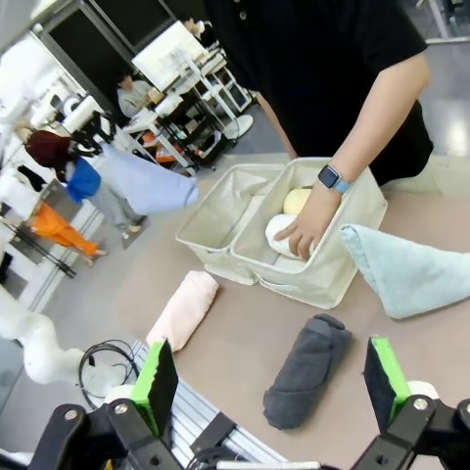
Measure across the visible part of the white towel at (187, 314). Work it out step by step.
Real size ≈ 9.1 cm
Edge pixels: (167, 302), (199, 322)
Size in the image = sqrt((199 - 167)^2 + (322 - 302)^2) = 38 px
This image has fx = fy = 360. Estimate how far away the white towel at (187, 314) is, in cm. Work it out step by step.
Distance = focal length * real size / size in the image = 360 * 9.1 / 38 = 86.2 cm
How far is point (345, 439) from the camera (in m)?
0.514
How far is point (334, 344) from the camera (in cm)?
57.0
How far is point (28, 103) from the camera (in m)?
0.547
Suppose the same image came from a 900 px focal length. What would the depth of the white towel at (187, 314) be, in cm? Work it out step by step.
Distance = focal length * real size / size in the image = 900 * 9.1 / 38 = 215.5 cm
